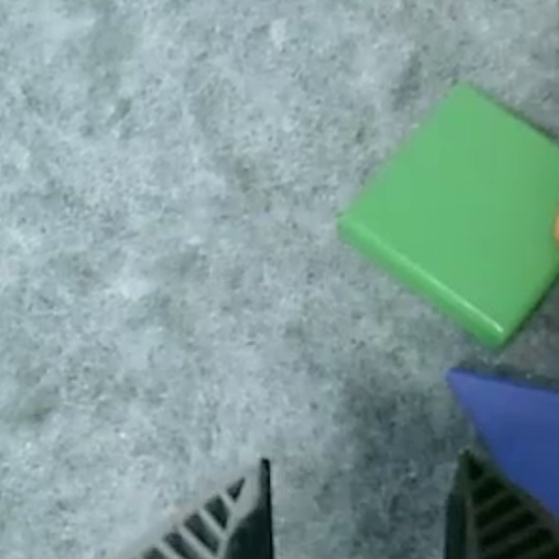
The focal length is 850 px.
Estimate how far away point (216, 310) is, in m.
0.153
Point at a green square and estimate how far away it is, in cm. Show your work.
Location: (456, 214)
Opposite edges: (417, 290), (535, 132)
Apparent size = sqrt((535 - 417)**2 + (290 - 132)**2) = 197 px
Physical size ~ 3.1 cm
Distance from the camera = focal length * physical size / apparent size = 850 * 3.1 / 197 = 13.4 cm
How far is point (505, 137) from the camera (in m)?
0.134
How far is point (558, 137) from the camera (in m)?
0.143
